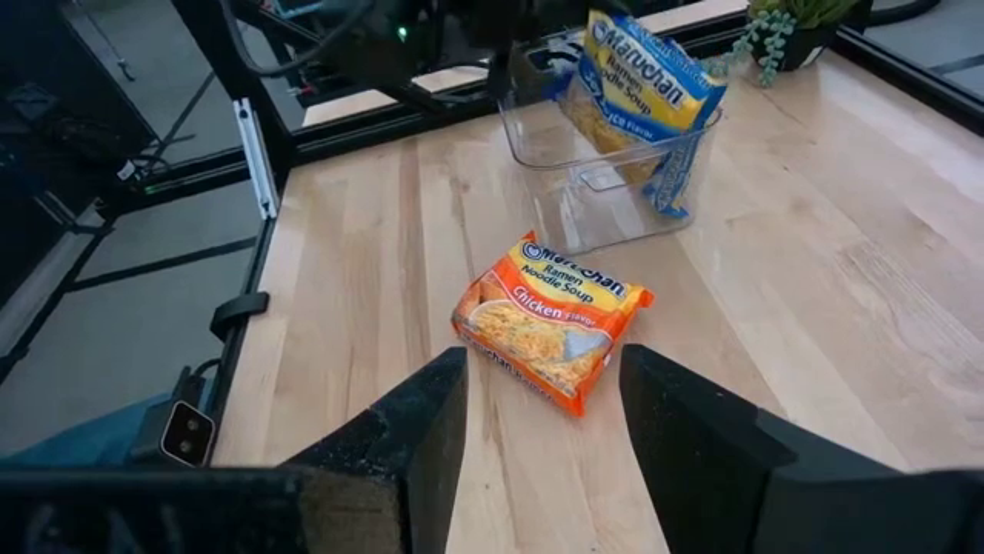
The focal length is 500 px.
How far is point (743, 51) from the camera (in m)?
0.594
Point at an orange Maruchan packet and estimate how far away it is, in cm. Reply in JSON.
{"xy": [545, 313], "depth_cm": 38.0}
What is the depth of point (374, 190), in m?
0.606
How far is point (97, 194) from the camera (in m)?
0.681
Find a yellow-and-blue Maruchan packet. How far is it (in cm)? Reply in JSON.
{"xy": [640, 97], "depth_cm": 39.9}
